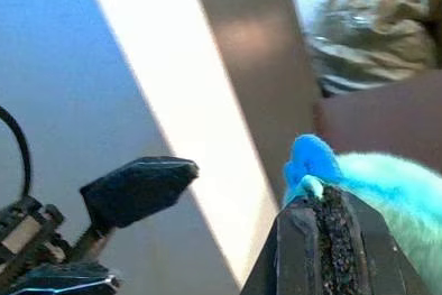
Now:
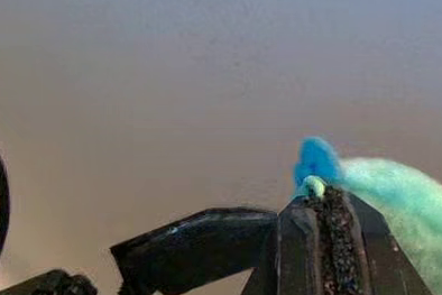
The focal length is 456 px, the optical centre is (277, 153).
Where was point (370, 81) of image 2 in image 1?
hidden
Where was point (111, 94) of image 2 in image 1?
out of view
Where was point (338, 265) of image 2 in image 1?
on the gripper
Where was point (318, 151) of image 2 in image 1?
moved
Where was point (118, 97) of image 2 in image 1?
out of view
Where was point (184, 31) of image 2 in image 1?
out of view
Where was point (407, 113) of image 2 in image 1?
hidden
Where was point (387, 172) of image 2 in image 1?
moved
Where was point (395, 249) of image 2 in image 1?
on the gripper
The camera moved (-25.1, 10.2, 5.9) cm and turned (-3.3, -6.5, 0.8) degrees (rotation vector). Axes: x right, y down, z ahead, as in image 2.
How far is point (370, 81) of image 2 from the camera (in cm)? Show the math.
Match in image 1: hidden, so can't triangulate
Estimated depth ≈ 38.8 cm
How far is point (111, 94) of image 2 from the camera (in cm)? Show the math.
Match in image 1: out of view, so can't triangulate
Estimated depth ≈ 48.8 cm
